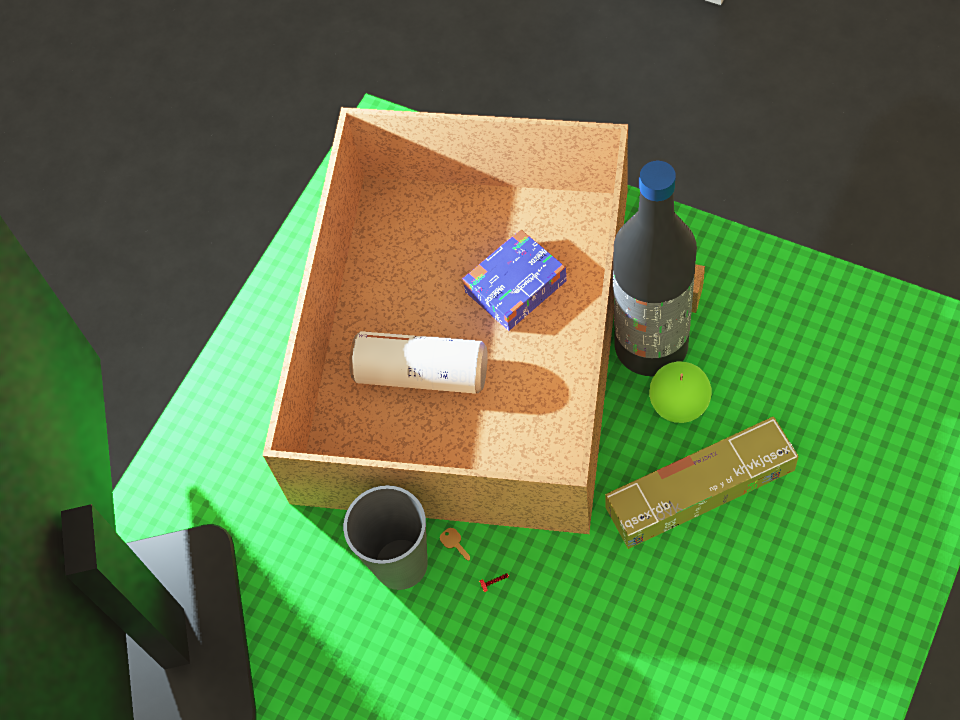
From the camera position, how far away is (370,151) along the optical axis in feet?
5.087

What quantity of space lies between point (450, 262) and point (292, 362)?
9.71 inches

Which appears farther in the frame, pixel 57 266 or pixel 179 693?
pixel 57 266

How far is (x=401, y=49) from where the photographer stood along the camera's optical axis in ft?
9.084

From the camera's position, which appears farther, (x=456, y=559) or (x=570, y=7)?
(x=570, y=7)

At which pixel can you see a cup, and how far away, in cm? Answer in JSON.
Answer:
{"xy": [389, 535], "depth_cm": 137.9}

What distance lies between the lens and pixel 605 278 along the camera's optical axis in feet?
4.504

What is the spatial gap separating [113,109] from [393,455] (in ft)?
5.178

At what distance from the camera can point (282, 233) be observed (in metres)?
1.575

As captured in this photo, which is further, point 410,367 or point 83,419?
point 410,367

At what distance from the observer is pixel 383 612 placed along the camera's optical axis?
1363 mm

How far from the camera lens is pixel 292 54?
2.787m

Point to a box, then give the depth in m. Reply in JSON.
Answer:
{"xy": [515, 279], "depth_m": 1.483}

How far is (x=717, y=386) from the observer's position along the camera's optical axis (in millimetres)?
1442

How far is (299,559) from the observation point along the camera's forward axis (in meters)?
1.395

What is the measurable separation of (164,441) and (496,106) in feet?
4.547

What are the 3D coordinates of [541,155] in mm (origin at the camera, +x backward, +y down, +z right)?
(-1513, -217, 65)

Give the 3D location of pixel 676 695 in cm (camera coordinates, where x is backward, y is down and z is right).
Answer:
(-130.2, 30.6, 17.9)

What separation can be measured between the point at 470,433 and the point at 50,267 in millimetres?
1421
